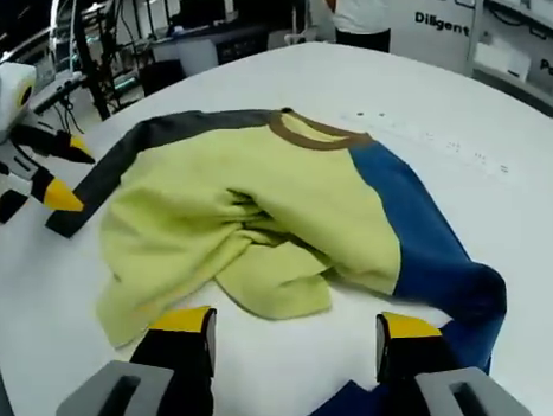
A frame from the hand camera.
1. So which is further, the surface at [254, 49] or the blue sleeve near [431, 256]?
The surface at [254, 49].
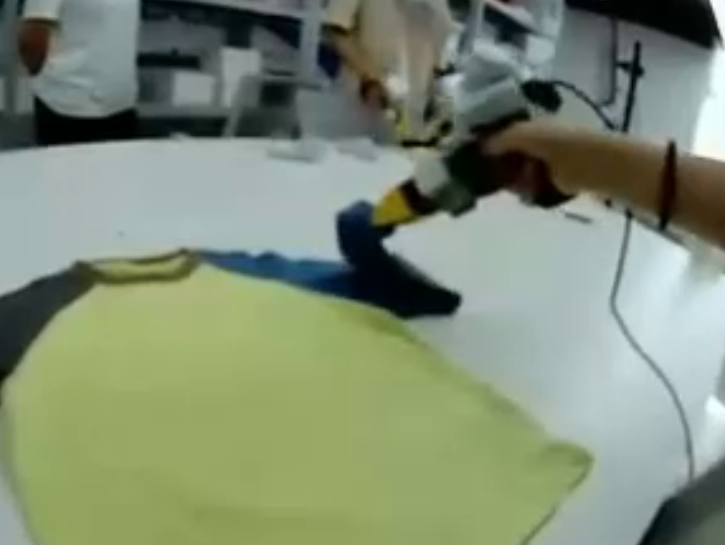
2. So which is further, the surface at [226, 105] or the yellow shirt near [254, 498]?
The surface at [226, 105].
